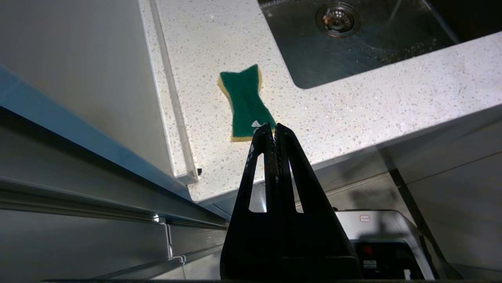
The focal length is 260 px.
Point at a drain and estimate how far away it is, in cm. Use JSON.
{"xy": [337, 17], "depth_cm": 66.9}
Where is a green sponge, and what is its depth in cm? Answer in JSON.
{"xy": [239, 83], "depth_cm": 34.1}
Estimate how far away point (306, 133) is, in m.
0.318
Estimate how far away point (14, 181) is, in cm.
12.2
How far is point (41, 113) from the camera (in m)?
0.119
